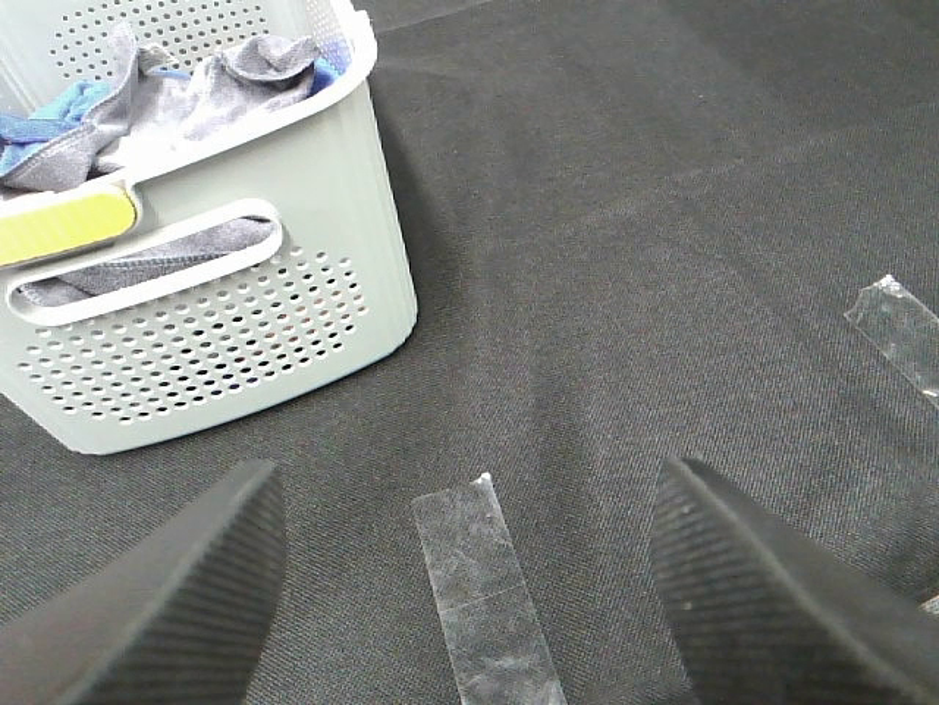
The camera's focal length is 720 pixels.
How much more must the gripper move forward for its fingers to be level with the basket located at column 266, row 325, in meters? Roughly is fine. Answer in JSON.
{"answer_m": 0.26}
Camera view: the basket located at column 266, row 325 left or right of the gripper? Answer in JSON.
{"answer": "left"}
